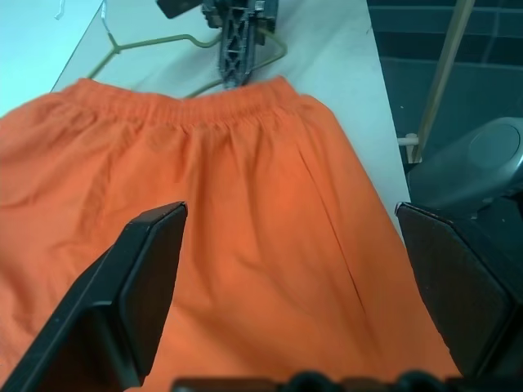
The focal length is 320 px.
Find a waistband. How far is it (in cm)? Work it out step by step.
Location: (102, 98)
Endpoints: (74, 102), (292, 99)
Size in pixels = sqrt((292 - 74)^2 + (102 - 99)^2) = 218 px
True size ≈ 19.8 cm
Distance = focal length * true size / size in pixels = 320 * 19.8 / 218 = 29.1 cm
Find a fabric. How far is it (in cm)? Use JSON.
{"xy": [295, 282], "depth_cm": 21.7}
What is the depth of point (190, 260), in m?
0.222
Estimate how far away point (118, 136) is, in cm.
26.6
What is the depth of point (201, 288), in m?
0.217
